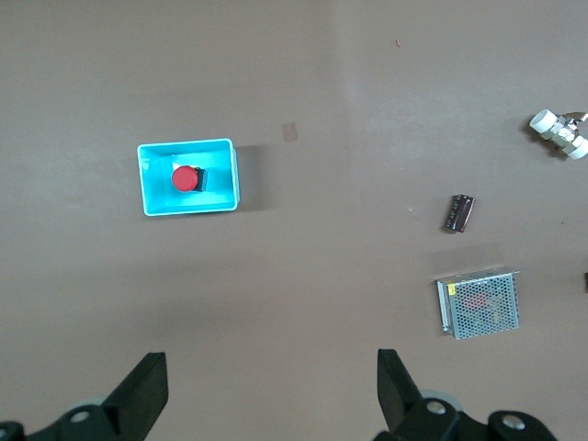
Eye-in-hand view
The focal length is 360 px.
Looking through the camera, the red button @ column 185, row 176 is about 53.4 centimetres away.
The physical width of the red button @ column 185, row 176 comes out to 3.9 centimetres.
